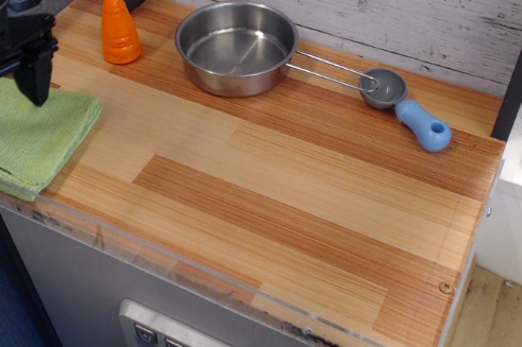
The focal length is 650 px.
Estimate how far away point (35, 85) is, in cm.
46.1
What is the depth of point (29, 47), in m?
0.45
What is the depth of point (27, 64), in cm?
45.0
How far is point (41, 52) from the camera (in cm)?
44.2
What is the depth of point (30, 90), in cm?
47.3
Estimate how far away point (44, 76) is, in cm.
45.7
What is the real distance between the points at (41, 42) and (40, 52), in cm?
0.9
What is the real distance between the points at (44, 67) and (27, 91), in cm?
3.9
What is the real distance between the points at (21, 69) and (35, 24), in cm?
4.3
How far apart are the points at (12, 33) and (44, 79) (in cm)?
4.3
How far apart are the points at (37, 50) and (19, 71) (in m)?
0.04
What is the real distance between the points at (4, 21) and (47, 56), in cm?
5.0
